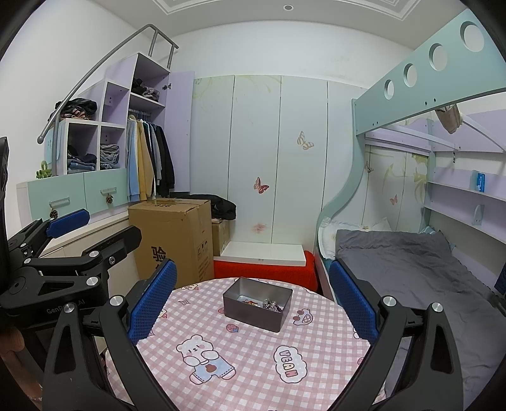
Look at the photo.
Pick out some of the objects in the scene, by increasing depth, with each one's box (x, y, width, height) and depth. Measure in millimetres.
- gray metal box: [223, 277, 70, 56]; 374 mm
- brown cardboard box: [128, 199, 86, 89]; 954 mm
- red fabric stool: [214, 251, 104, 41]; 1293 mm
- brown cardboard box: [212, 220, 18, 36]; 1386 mm
- white flat board: [323, 81, 43, 125]; 1391 mm
- white flat board: [396, 153, 32, 80]; 1392 mm
- white flat board: [363, 147, 43, 84]; 1417 mm
- white flat board: [214, 241, 92, 26]; 1422 mm
- black jacket: [154, 126, 21, 71]; 1452 mm
- white flat board: [272, 76, 55, 175]; 1467 mm
- white pillow: [318, 217, 74, 42]; 1471 mm
- white flat board: [228, 76, 53, 167]; 1489 mm
- white flat board: [190, 76, 44, 123]; 1493 mm

